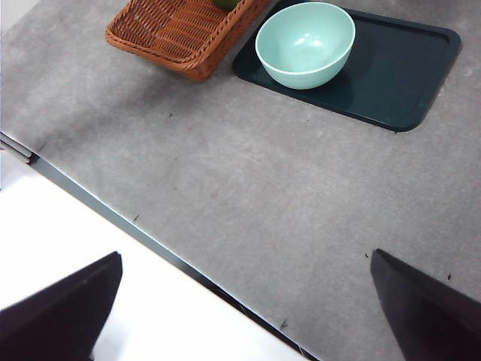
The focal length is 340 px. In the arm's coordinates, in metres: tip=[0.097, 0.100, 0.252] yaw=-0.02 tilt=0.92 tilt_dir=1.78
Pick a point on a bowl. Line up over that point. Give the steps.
Bowl: at (304, 41)
Going straight down, the gripper lands at: (317, 330)
Offset right in the image: about 0.021 m, ignoring height (the point only appears left of the landing spot because of the viewpoint)
Offset up in the image: about 0.360 m
Image right, in the arm's axes = (cos(yaw), sin(yaw)) = (cos(-0.02), sin(-0.02)) = (1.000, -0.020)
Image up, in the arm's axes = (-sin(yaw), cos(yaw)) = (0.020, 1.000)
Move = offset right * image right + offset up * image up = 0.021 * (1.000, -0.020) + 0.360 * (0.020, 1.000) = (0.028, 0.360) m
Target = tip + move = (0.097, 0.100) + (0.028, 0.360) = (0.125, 0.460) m
Distance to move = sqrt(0.028^2 + 0.360^2) = 0.361 m
Lined up to begin with (within 0.02 m)? 0.361 >= 0.02, so no
